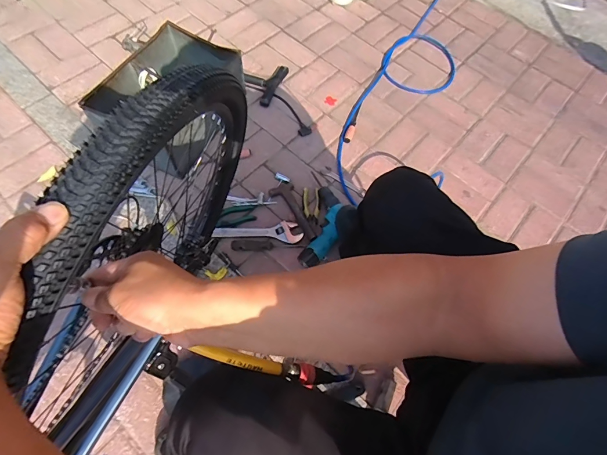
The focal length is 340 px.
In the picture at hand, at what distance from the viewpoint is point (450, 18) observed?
139.1 centimetres

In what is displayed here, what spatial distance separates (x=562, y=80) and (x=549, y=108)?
15.7 cm

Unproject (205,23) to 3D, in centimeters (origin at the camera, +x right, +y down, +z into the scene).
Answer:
(-37.0, -76.7, 126.8)

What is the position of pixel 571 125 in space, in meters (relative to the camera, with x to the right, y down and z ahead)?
(0.936, -0.355, 1.176)

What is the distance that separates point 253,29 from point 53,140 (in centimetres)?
79.7

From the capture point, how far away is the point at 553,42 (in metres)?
1.351

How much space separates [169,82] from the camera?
336mm

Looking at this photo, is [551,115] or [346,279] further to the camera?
[551,115]

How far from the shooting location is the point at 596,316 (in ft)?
0.703

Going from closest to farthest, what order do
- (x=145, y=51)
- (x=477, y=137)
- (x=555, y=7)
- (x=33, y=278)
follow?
1. (x=33, y=278)
2. (x=145, y=51)
3. (x=477, y=137)
4. (x=555, y=7)

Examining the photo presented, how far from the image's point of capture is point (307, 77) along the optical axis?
47.28 inches

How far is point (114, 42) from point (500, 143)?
137.5cm

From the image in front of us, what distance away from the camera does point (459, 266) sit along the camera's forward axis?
30.9 centimetres

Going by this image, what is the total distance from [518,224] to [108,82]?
4.101ft

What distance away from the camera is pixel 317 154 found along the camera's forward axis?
1077 millimetres

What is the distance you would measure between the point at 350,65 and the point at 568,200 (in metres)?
0.848

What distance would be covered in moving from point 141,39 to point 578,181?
1555 millimetres

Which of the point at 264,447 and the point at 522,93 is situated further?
the point at 522,93

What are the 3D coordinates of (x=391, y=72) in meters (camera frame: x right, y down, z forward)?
(0.325, -0.572, 1.247)

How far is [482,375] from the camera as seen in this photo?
1.042 ft

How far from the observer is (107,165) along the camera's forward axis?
10.62 inches

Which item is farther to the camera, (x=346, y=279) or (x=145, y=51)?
(x=145, y=51)

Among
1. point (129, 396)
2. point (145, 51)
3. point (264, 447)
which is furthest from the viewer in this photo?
point (145, 51)
